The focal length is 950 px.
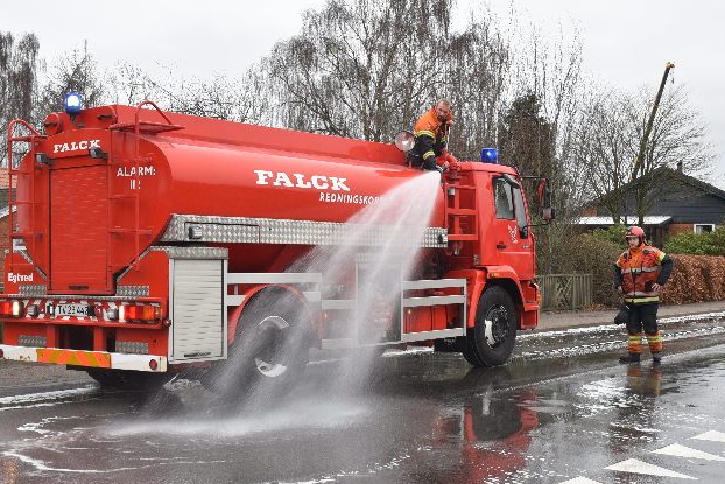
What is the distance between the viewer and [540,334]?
17.1 metres

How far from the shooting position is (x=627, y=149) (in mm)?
36813

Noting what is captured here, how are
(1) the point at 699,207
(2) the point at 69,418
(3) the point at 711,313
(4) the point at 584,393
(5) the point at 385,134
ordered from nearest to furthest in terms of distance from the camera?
1. (2) the point at 69,418
2. (4) the point at 584,393
3. (3) the point at 711,313
4. (5) the point at 385,134
5. (1) the point at 699,207

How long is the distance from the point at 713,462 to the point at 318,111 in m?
26.3

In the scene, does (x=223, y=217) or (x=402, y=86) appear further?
(x=402, y=86)

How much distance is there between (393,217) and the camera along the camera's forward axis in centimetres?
1089

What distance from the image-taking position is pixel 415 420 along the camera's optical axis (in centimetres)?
841

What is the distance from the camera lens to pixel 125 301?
8648mm

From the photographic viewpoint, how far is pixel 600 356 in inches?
529

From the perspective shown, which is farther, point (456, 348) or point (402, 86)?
point (402, 86)

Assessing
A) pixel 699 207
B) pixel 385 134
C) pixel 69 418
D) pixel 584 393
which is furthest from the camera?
pixel 699 207

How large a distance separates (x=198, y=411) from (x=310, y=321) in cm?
146

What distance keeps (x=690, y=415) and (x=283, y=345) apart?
392 centimetres

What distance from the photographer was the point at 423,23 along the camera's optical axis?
1239 inches

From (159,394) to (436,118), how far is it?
471 centimetres

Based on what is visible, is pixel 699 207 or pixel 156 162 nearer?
pixel 156 162

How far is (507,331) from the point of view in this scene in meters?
12.6

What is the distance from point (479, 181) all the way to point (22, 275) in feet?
18.8

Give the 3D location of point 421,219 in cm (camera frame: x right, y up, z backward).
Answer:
(70, 27, -1130)

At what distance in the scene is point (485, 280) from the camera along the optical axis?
12109 mm

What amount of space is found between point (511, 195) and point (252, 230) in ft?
15.8

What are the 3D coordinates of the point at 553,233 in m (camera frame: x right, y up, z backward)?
(4.61, 0.20, -22.78)

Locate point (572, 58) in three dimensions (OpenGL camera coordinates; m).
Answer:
(5.41, 4.71, -24.17)
